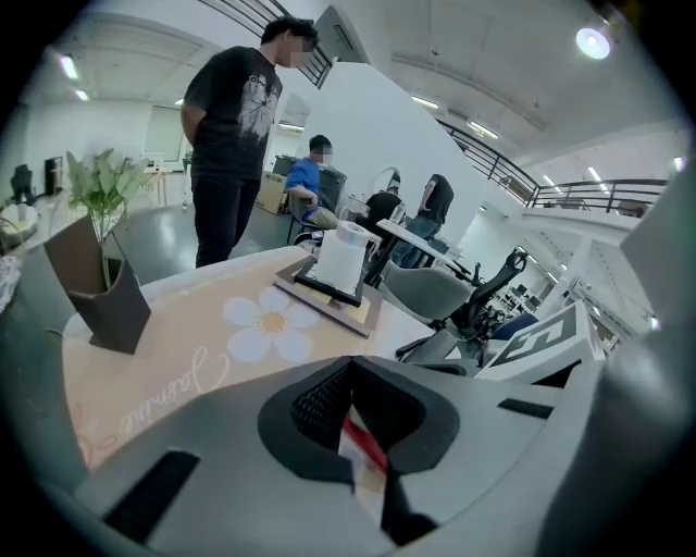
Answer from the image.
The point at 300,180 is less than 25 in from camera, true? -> Nope
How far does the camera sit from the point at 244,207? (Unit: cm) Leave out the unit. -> 66.9
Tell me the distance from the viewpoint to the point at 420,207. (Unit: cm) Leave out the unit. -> 175.3
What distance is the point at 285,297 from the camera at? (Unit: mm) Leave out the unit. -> 319
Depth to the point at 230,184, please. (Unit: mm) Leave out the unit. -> 491
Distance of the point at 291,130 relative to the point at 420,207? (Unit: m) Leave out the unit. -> 3.771
